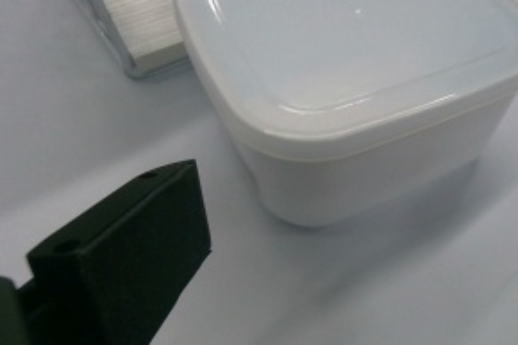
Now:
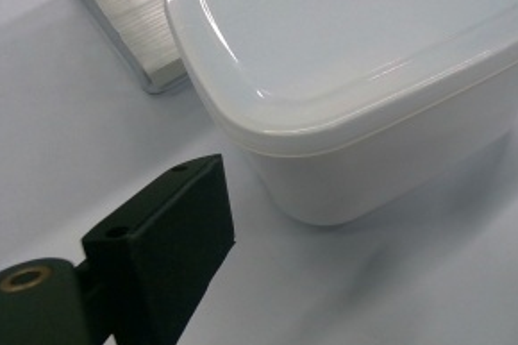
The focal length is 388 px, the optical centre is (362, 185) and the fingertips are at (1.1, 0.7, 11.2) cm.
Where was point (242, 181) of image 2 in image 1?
[225, 176]
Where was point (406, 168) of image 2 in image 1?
[388, 181]
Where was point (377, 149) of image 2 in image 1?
[368, 161]
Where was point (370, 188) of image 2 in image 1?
[355, 196]
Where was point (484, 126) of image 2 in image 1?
[459, 150]
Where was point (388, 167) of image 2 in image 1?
[374, 178]
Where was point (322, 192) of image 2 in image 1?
[312, 195]
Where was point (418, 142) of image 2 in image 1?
[403, 158]
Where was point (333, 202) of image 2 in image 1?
[319, 206]
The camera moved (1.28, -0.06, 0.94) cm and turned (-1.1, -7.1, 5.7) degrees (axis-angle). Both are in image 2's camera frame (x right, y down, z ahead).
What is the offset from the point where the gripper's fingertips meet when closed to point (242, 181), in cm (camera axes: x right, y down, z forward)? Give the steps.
Match in image 1: (225, 176)
Lens distortion: small
Without the rotation = (225, 176) rotated by (1.1, 7.1, -5.7) degrees = (276, 180)
Disparity in x = 276 - 242 = 34 px
Pixels from centre = 276 - 362 = -86 px
Depth = (focal length × move right - pixels from centre × move ahead) / disparity = (388 × 1.28 - (-86) × 0.94) / 34 = (496.64 - (-80.84)) / 34 = 577.48 / 34 = 17.0 cm
Right of the camera = (x - centre x) × depth / focal length = (242 - 362) × 17.0 / 388 = -5.3 cm
Down from the camera = (y - centre y) × depth / focal length = (181 - 185) × 17.0 / 388 = -0.2 cm
From the fingertips = (right, down, depth) - fingertips = (-5.3, -0.2, 17.0) - (1.1, 0.7, 11.2) = (-6.4, -0.9, 5.8) cm
Between the fingers? no
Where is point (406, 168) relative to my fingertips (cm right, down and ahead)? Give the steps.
Match in image 1: (388, 181)
Lens distortion: small
Without the rotation = (388, 181) rotated by (1.1, 7.1, -5.7) degrees = (436, 168)
Disparity in x = 436 - 406 = 30 px
Pixels from centre = 436 - 362 = 74 px
Depth = (focal length × move right - pixels from centre × move ahead) / disparity = (388 × 1.28 - 74 × 0.94) / 30 = (496.64 - 69.56) / 30 = 427.08 / 30 = 14.2 cm
Right of the camera = (x - centre x) × depth / focal length = (406 - 362) × 14.2 / 388 = 1.6 cm
Down from the camera = (y - centre y) × depth / focal length = (168 - 185) × 14.2 / 388 = -0.6 cm
From the fingertips = (right, down, depth) - fingertips = (1.6, -0.6, 14.2) - (1.1, 0.7, 11.2) = (0.5, -1.3, 3.0) cm
Between the fingers? no
